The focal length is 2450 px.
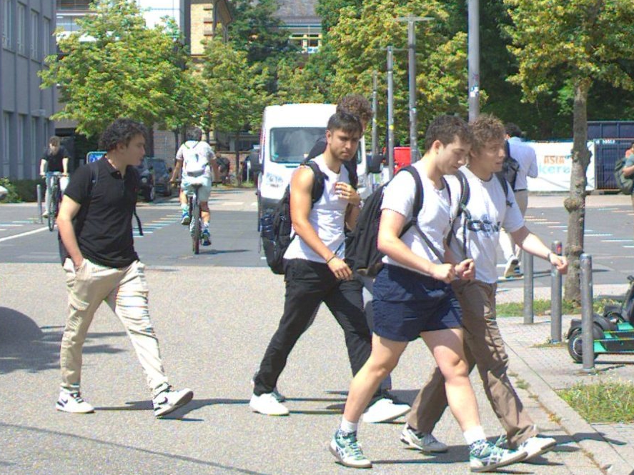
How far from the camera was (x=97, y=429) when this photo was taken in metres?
14.1

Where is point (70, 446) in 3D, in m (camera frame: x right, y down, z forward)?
(-1.33, 1.12, 13.24)

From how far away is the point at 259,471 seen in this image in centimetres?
1234

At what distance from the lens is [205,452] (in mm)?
12912

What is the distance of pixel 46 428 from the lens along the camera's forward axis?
549 inches

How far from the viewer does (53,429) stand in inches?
550

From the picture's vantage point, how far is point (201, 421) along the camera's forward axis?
14.6 m

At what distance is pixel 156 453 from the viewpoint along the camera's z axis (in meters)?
12.9

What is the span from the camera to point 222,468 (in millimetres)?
12320

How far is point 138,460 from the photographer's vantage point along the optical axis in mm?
12597
